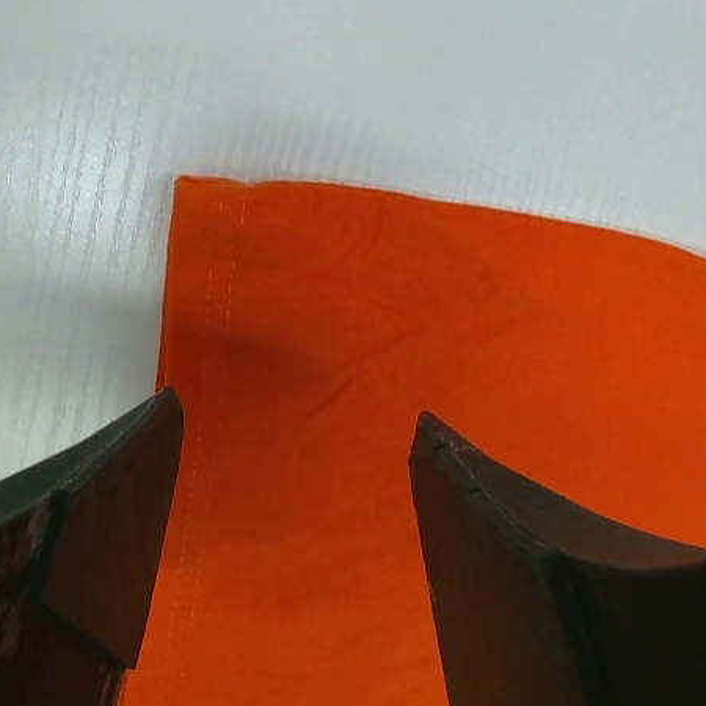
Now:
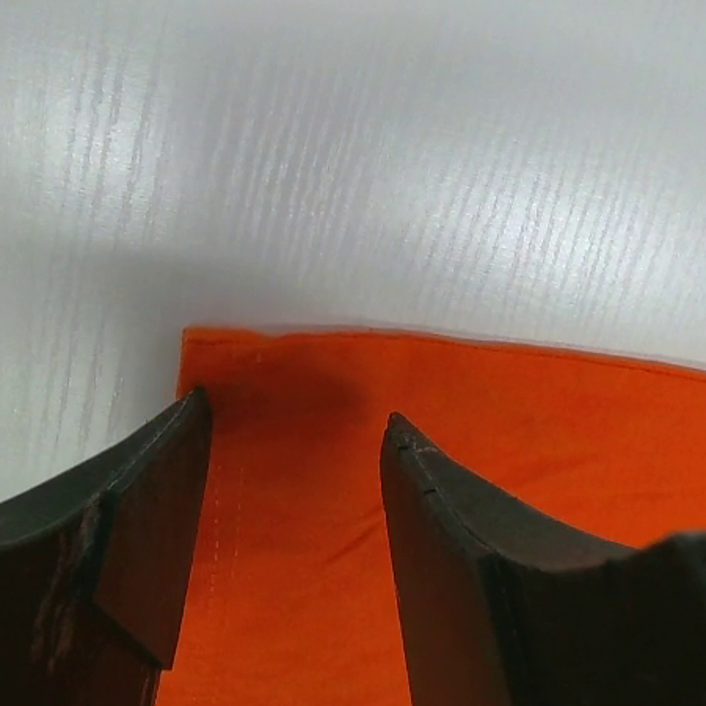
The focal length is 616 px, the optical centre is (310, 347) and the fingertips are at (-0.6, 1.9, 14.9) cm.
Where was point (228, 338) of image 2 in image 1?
[214, 189]
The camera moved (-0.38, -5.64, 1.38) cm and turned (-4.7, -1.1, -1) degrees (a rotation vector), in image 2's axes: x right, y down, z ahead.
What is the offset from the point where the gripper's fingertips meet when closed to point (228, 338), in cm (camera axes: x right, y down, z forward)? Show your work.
Same point in image 1: (214, 189)
Lens distortion: small
Without the rotation = (214, 189) rotated by (4.7, 1.1, 1) degrees = (227, 133)
Parallax in y = 133 - 338 = -205 px
Pixels from centre = 133 - 347 = -214 px
Depth = (focal length × move down - pixels from centre × move ahead) / parallax = (616 × (-5.64) - (-214) × 1.38) / (-205) = (-3474.24 - (-295.32)) / (-205) = -3178.92 / (-205) = 15.5 cm
Right of the camera = (x - centre x) × depth / focal length = (228 - 310) × 15.5 / 616 = -2.1 cm
Down from the camera = (y - centre y) × depth / focal length = (338 - 347) × 15.5 / 616 = -0.2 cm
From the fingertips = (right, down, depth) - fingertips = (-2.1, -0.2, 15.5) - (-0.6, 1.9, 14.9) = (-1.5, -2.1, 0.6) cm
If I closed now, would that point be between the fingertips? no
